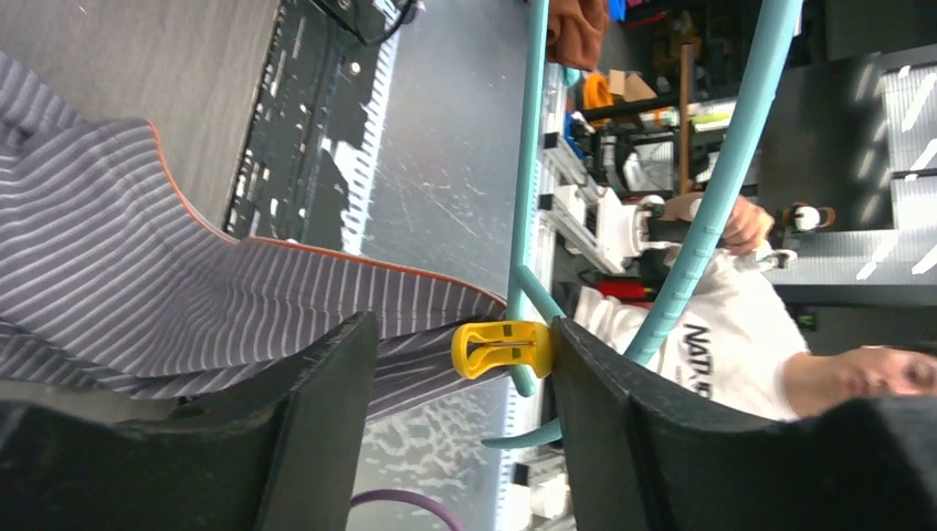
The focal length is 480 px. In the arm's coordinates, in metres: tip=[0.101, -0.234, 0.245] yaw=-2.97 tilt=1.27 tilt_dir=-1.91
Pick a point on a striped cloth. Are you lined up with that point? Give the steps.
Striped cloth: pixel (154, 309)
Spot straight below the gripper: (460, 325)
Offset right in the picture ≈ 0.004 m
Offset up in the picture ≈ 0.007 m
Picture right, in the arm's axes = (cos(yaw), sin(yaw)) = (cos(-2.97), sin(-2.97)) = (-0.985, -0.171)
Picture up, in the arm's axes = (-sin(yaw), cos(yaw)) = (0.171, -0.985)
Move = offset right × picture right + offset up × picture up = 0.004 × (-0.985, -0.171) + 0.007 × (0.171, -0.985) = (-0.003, -0.008) m
Goal = tip + move = (0.101, -0.234) + (-0.003, -0.008) = (0.098, -0.242) m
Distance to move = √((-0.003)² + (-0.008)²) = 0.009 m
Lined up (within 0.02 m)? 0.009 < 0.02, so yes
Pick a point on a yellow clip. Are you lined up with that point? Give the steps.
Yellow clip: pixel (508, 342)
Spot straight below the gripper: (460, 325)
Offset right in the picture ≈ 0.003 m
Offset up in the picture ≈ -0.005 m
Picture right, in the arm's axes = (cos(yaw), sin(yaw)) = (cos(-2.97), sin(-2.97)) = (-0.985, -0.171)
Picture up, in the arm's axes = (-sin(yaw), cos(yaw)) = (0.171, -0.985)
Move = offset right × picture right + offset up × picture up = 0.003 × (-0.985, -0.171) + (-0.005) × (0.171, -0.985) = (-0.004, 0.004) m
Goal = tip + move = (0.101, -0.234) + (-0.004, 0.004) = (0.097, -0.230) m
Distance to move = √((-0.004)² + 0.004²) = 0.006 m
Lined up (within 0.02 m)? 0.006 < 0.02, so yes
